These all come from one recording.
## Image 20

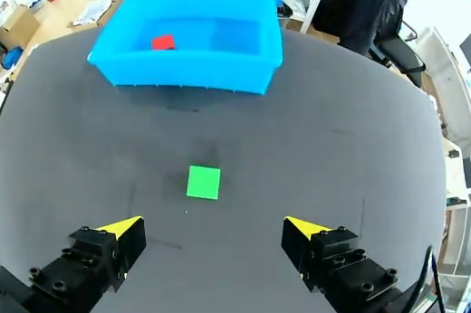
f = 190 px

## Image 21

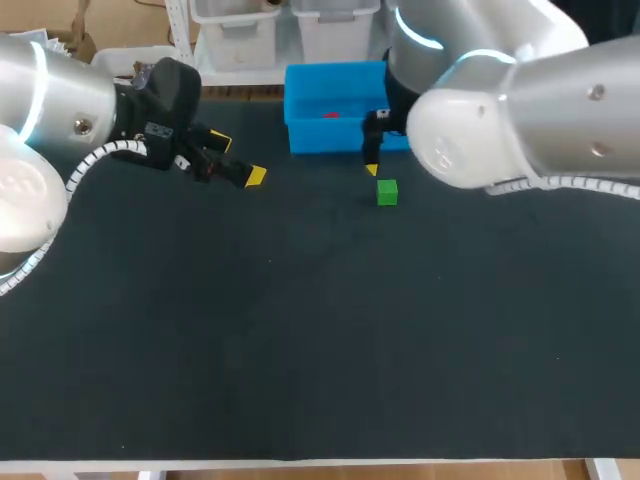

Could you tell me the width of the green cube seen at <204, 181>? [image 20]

Something like 30 millimetres.

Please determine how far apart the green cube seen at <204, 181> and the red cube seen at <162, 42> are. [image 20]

It's about 190 millimetres.

